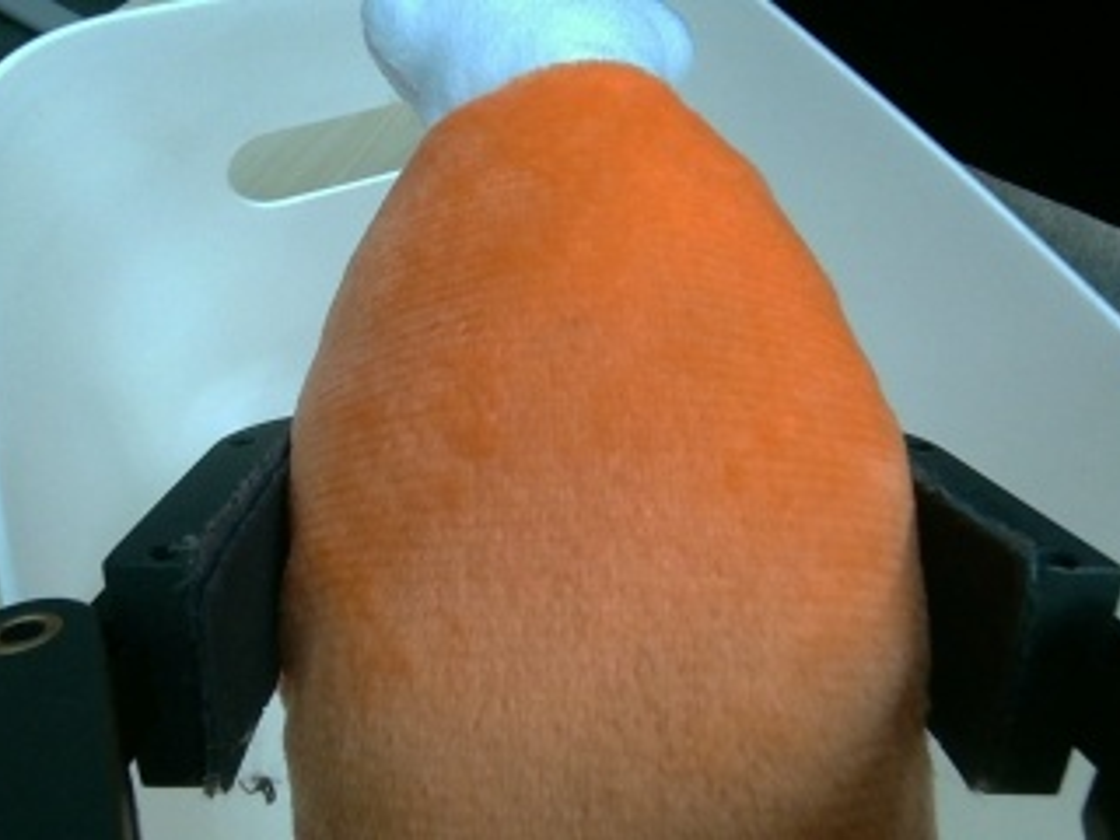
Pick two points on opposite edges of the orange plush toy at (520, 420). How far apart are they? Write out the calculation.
True span ≈ 6.1 cm
Opposite edges: (295, 420), (894, 420)
Apparent span = 894 - 295 = 599 px
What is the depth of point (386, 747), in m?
0.06
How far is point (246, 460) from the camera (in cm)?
8.1
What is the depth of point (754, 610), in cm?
6.3
